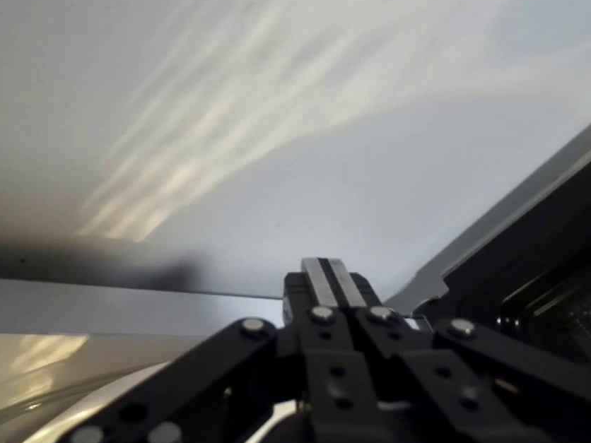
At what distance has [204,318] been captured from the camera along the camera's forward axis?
0.24 metres

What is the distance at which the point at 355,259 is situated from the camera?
1.006 feet

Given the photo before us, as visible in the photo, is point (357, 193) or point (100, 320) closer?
point (100, 320)

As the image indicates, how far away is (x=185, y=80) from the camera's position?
17.3 centimetres

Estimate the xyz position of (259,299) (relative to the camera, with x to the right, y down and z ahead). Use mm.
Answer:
(-21, 45, 275)

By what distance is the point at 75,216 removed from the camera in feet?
0.66

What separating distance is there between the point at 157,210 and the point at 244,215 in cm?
4.4

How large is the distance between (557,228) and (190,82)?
216 mm

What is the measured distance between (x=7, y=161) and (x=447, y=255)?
264mm

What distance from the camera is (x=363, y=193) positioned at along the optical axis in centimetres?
25.9

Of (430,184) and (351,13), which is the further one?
(430,184)

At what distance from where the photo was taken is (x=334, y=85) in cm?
20.0

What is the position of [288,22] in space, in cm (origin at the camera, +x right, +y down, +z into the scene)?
(-0.3, -7.0, 17.2)

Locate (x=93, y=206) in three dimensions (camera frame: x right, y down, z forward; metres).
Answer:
(-0.088, -0.007, 0.201)

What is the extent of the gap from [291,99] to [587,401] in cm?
14.0

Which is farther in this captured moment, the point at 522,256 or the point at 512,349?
the point at 522,256

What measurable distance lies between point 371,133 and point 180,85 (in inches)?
3.68

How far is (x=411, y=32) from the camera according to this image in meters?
0.20

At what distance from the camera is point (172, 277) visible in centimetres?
25.5

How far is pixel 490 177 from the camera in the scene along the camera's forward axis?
11.31 inches

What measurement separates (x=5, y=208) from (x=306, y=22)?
0.14m

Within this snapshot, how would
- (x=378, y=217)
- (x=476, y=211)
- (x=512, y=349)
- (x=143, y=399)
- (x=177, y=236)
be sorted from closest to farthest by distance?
(x=143, y=399), (x=512, y=349), (x=177, y=236), (x=378, y=217), (x=476, y=211)

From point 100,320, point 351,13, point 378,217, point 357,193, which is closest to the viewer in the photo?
point 351,13
